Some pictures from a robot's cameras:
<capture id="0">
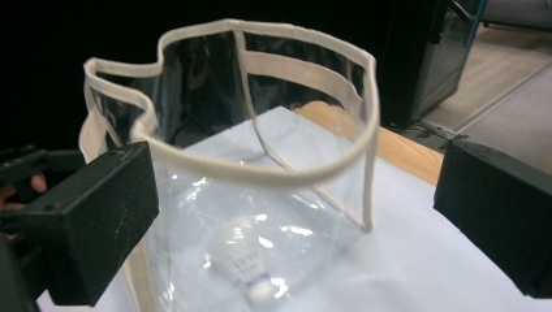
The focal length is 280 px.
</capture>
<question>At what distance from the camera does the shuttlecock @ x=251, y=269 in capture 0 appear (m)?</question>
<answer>0.305 m</answer>
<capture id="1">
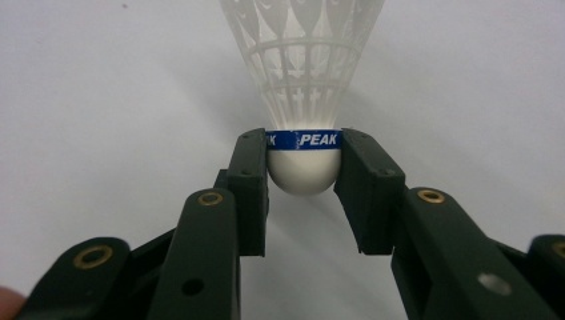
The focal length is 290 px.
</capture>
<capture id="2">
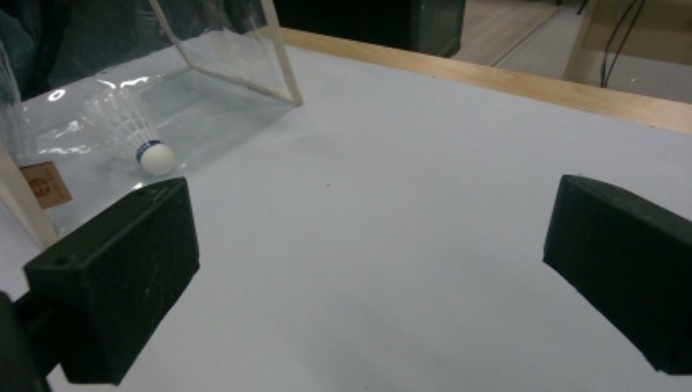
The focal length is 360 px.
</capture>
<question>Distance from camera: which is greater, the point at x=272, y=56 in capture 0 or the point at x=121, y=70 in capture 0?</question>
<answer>the point at x=272, y=56 in capture 0</answer>
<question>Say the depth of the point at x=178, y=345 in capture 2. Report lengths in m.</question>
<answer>0.189 m</answer>
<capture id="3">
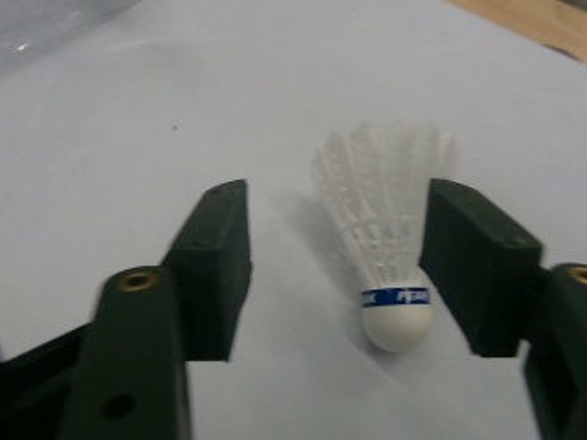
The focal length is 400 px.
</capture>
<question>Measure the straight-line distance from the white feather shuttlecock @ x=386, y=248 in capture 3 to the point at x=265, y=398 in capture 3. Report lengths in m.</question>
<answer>0.074 m</answer>
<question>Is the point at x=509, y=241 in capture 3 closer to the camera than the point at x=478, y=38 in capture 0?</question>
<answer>yes</answer>
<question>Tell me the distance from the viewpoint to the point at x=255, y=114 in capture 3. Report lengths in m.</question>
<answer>0.225 m</answer>
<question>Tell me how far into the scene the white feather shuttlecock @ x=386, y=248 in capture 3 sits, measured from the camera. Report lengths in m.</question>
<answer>0.160 m</answer>
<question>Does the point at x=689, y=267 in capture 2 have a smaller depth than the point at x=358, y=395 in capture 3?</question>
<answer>yes</answer>
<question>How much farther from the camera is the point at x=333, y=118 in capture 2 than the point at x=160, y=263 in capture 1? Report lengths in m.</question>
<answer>0.279 m</answer>
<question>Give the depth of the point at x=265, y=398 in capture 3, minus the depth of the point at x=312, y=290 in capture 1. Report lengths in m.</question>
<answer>0.026 m</answer>
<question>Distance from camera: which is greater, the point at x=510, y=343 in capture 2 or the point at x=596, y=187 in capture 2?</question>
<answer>the point at x=510, y=343 in capture 2</answer>
